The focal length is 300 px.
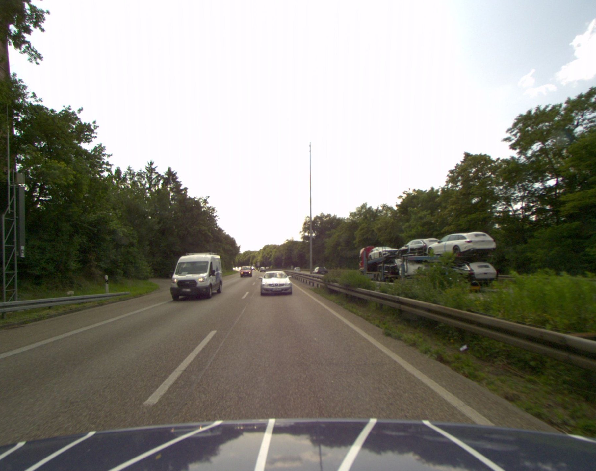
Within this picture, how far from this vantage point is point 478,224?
105ft

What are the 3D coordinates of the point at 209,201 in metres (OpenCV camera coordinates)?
(-16.27, -5.84, 53.58)

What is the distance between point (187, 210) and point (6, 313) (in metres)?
35.1

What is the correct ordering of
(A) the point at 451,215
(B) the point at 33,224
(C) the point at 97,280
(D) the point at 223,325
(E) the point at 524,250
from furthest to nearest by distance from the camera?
(A) the point at 451,215 > (E) the point at 524,250 > (C) the point at 97,280 > (B) the point at 33,224 > (D) the point at 223,325

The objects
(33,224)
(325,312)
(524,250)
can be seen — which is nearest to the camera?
(325,312)

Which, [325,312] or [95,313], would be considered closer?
[325,312]

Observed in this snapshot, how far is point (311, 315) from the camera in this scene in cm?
983

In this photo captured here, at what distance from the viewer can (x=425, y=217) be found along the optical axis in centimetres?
3884

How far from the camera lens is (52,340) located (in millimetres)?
6845

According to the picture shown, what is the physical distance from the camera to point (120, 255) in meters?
22.1

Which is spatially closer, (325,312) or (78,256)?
(325,312)

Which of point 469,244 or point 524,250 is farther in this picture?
point 524,250

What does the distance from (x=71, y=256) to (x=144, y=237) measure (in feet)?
32.2

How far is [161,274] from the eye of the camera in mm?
36868

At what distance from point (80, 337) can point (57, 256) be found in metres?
10.9

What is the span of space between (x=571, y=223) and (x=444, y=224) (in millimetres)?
12557

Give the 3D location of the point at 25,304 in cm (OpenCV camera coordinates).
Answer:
(-1142, 286, 1131)

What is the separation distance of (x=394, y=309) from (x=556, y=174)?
995 inches

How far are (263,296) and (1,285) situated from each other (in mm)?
12012

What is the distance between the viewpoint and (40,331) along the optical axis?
8.02 m

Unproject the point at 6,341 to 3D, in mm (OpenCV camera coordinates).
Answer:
(-7530, 2709, 6817)

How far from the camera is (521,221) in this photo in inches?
1064

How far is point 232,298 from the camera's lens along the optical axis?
15925 mm
